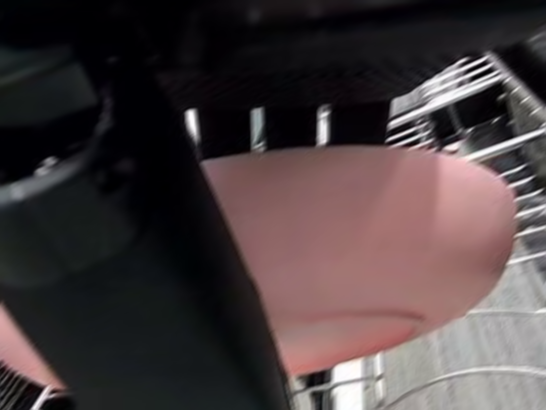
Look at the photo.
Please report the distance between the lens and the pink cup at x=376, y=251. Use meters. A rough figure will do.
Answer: 0.10
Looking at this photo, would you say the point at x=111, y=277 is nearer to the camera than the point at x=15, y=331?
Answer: yes
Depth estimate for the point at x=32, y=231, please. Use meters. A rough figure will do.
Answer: 0.05
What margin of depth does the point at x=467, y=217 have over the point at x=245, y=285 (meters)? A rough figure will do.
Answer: 0.03
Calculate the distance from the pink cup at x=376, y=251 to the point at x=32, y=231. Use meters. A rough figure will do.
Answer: 0.07
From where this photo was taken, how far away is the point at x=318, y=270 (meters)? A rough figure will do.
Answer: 0.10
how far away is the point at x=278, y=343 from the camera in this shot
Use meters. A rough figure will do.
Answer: 0.10
